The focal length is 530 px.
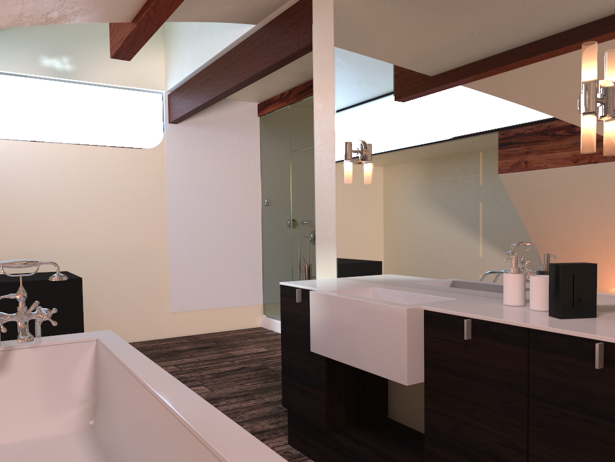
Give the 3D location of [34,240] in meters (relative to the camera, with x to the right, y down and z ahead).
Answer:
(-2.46, -0.11, 4.80)

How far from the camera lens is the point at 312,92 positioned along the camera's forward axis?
196 inches

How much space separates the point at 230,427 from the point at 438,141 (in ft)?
4.95

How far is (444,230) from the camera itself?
2230 mm

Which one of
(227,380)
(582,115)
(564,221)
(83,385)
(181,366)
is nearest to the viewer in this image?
(582,115)

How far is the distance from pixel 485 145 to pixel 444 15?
0.61 metres

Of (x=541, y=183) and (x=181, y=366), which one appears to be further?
(x=181, y=366)

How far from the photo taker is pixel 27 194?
4.76 metres

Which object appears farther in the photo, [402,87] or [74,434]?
[402,87]

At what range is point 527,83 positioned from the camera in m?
1.89

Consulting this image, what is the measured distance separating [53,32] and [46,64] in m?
0.31

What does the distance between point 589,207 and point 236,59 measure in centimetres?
301

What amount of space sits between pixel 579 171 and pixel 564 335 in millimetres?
616

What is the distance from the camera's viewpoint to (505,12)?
1.96m

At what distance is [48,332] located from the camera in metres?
3.89

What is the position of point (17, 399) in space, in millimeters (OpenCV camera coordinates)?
(-1180, 599, 2167)

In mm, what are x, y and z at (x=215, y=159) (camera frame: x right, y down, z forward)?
(-981, -996, 5698)

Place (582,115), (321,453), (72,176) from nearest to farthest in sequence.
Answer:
1. (582,115)
2. (321,453)
3. (72,176)

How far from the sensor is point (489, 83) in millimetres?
2027

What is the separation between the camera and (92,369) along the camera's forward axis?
2.33 m

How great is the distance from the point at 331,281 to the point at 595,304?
137 cm

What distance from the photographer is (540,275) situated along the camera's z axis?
5.77 feet

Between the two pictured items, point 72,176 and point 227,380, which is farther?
point 72,176
